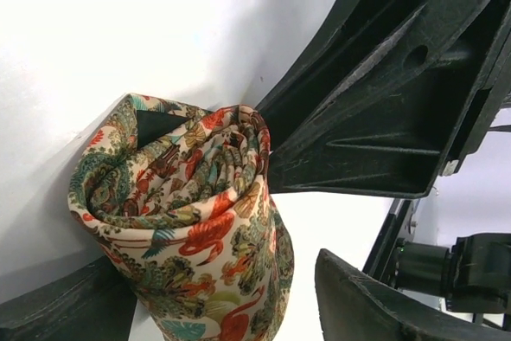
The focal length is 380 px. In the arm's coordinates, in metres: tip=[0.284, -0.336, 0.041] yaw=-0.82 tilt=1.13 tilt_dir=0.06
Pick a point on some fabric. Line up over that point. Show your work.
Fabric: pixel (207, 231)
Spot straight below the gripper: (224, 253)
Error right in the picture ~ -0.037 m
Error up in the picture ~ 0.017 m
Picture right, in the arm's axes = (cos(yaw), sin(yaw)) = (cos(-0.82), sin(-0.82)) = (0.682, -0.731)
Picture up, in the arm's axes = (-sin(yaw), cos(yaw)) = (0.731, 0.682)
Move = error right * picture right + error up * picture up = -0.037 * (0.682, -0.731) + 0.017 * (0.731, 0.682) = (-0.013, 0.039) m
Target = tip + move = (0.284, -0.336) + (-0.013, 0.039) = (0.271, -0.297) m
Distance to move = sqrt((-0.013)**2 + 0.039**2) = 0.041 m
Lined up to begin with (within 0.02 m)? 0.041 >= 0.02, so no
